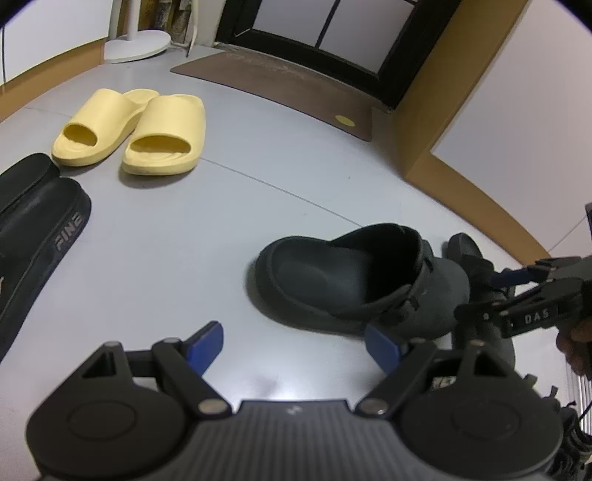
1. Judging by depth only, is the spot at pixel (x=151, y=49) nearer to the viewer than the spot at pixel (x=355, y=241)? Yes or no?
no
2. Looking at this photo, what's the depth of the spot at pixel (x=209, y=59)? No need to be exact.
Somewhere near 67 cm.
3. Tell me how far it is between the spot at pixel (x=401, y=213) and the spot at pixel (x=355, y=241). No need to be exact.
roughly 23 cm
4. I'm wondering how far the spot at pixel (x=151, y=49) is from the spot at pixel (x=359, y=221). No need to be exact.
Roughly 82 cm.
5. Tell me the distance between the camera and the spot at pixel (x=177, y=164). No need to be exact.
The depth is 31 cm.
